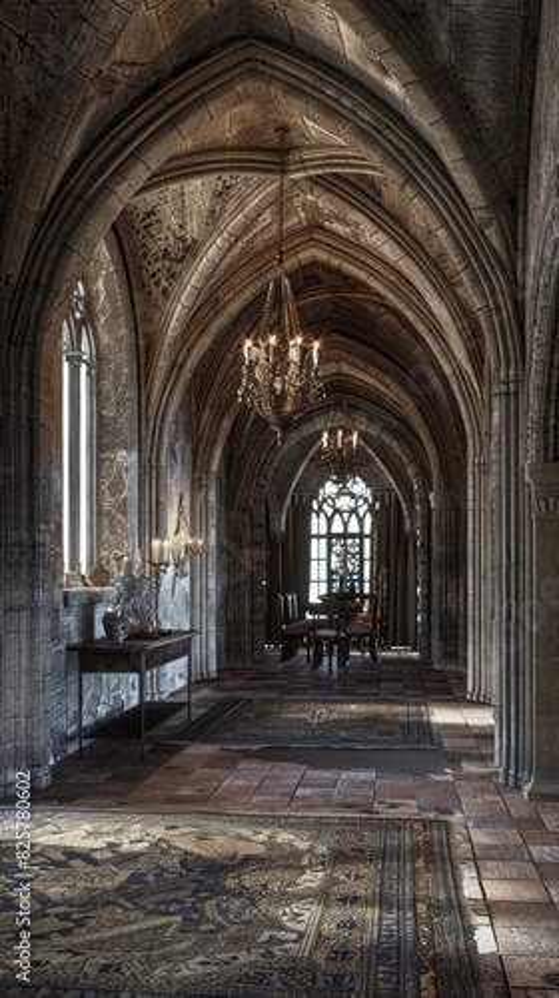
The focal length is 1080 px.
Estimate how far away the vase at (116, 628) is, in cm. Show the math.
Edges: (114, 610), (114, 643)
Actual size ≈ 22.9 cm
Size in the image = 643 - 610 = 33 px
Distance = focal length * actual size / size in the image = 1080 * 22.9 / 33 = 749.5 cm
